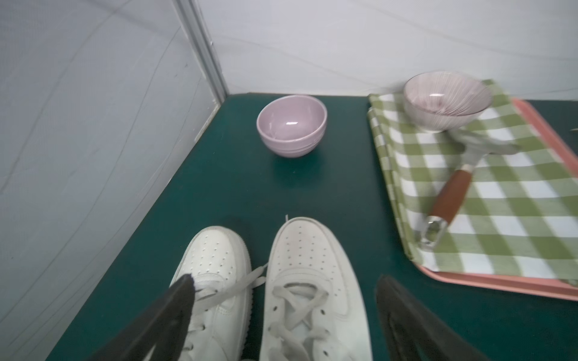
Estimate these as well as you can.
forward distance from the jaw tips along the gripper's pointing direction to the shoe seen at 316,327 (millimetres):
23
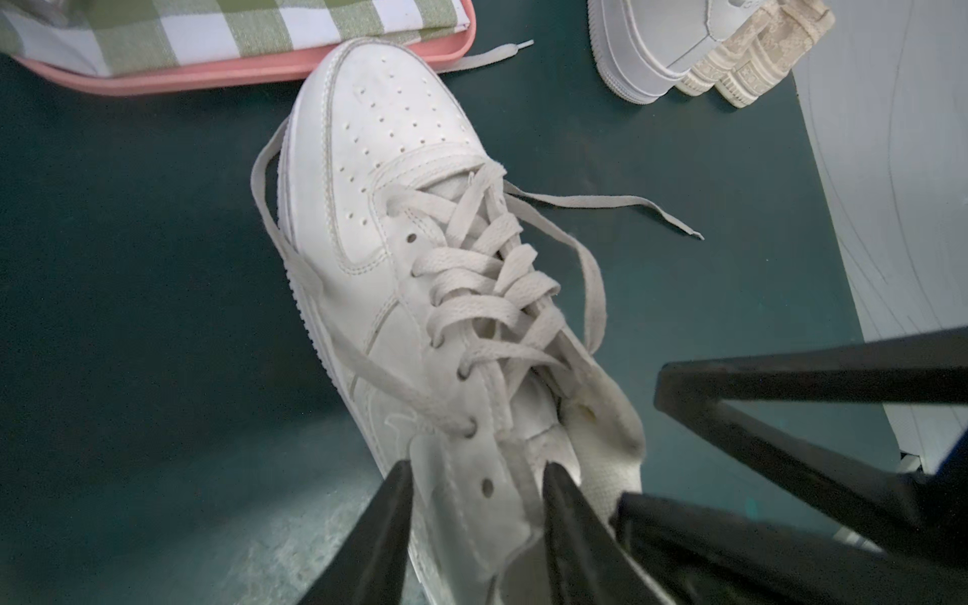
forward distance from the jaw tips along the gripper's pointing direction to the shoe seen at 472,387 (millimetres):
12
